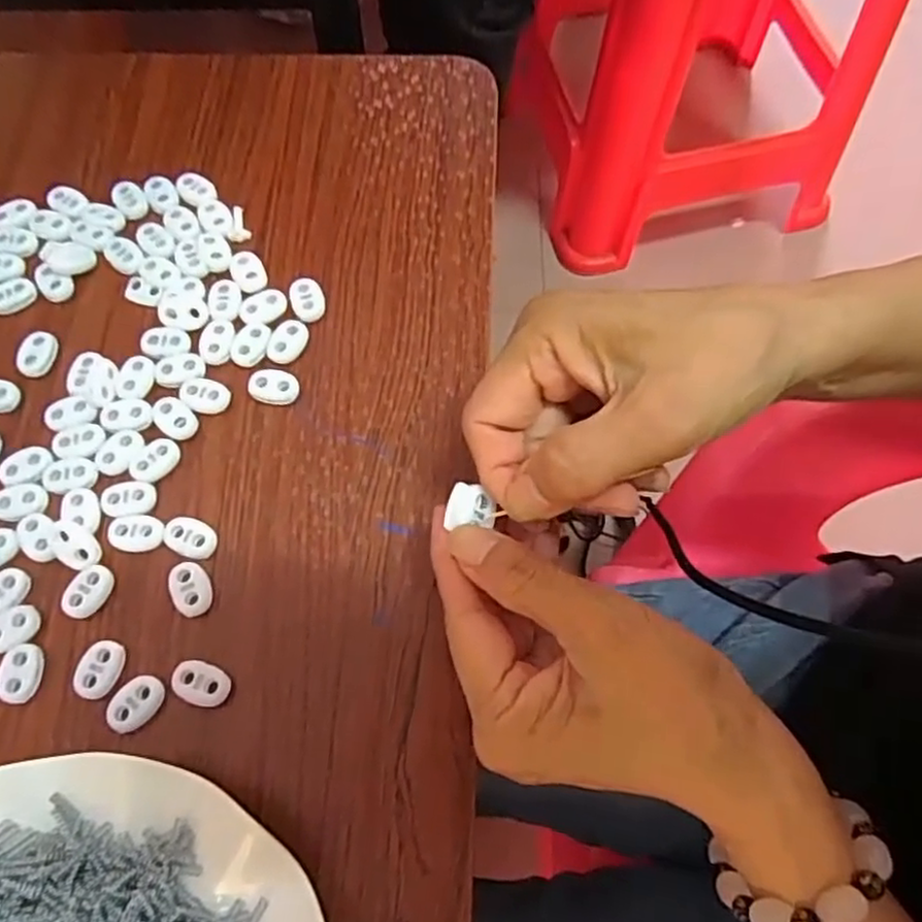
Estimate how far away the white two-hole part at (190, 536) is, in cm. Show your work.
Edges: (162, 539), (218, 539)
True size ≈ 2.3 cm
Apparent size = 218 − 162 = 56 px
Focal length ≈ 700 px
Distance from the camera = focal length × true size ÷ apparent size = 700 × 2.3 ÷ 56 = 28.7 cm
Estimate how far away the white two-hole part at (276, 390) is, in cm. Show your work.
Edges: (247, 387), (300, 387)
True size ≈ 2.4 cm
Apparent size = 300 − 247 = 53 px
Distance from the camera = focal length × true size ÷ apparent size = 700 × 2.4 ÷ 53 = 31.7 cm
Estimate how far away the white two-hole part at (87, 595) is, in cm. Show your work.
Edges: (106, 567), (69, 617)
True size ≈ 2.5 cm
Apparent size = √((106 − 69)² + (617 − 567)²) = 62 px
Distance from the camera = focal length × true size ÷ apparent size = 700 × 2.5 ÷ 62 = 28.2 cm
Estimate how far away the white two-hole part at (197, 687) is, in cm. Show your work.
Edges: (170, 684), (232, 684)
True size ≈ 2.4 cm
Apparent size = 232 − 170 = 62 px
Distance from the camera = focal length × true size ÷ apparent size = 700 × 2.4 ÷ 62 = 27.1 cm
